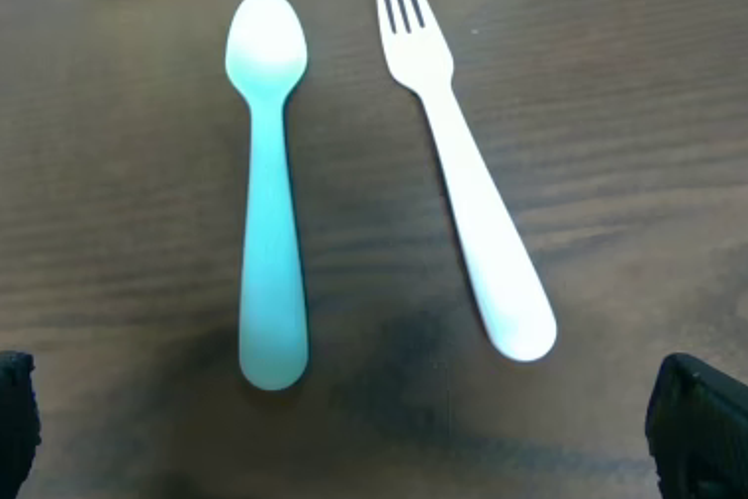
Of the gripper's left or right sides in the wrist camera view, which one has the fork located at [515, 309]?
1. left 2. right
2. right
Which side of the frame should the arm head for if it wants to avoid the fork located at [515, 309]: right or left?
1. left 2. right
1. left
